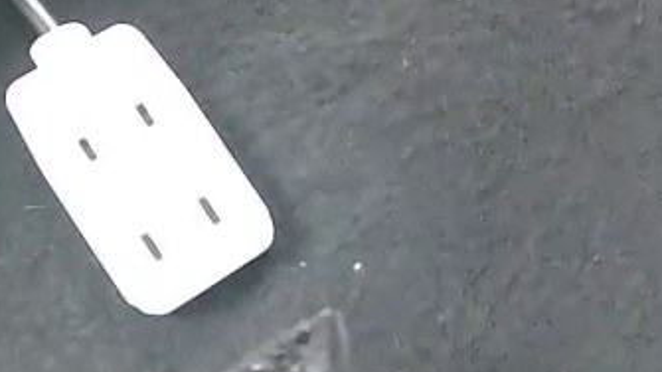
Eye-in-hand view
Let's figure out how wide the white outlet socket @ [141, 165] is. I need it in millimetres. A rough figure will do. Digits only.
31
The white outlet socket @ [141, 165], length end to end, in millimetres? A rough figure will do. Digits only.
58
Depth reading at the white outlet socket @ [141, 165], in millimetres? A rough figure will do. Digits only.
169
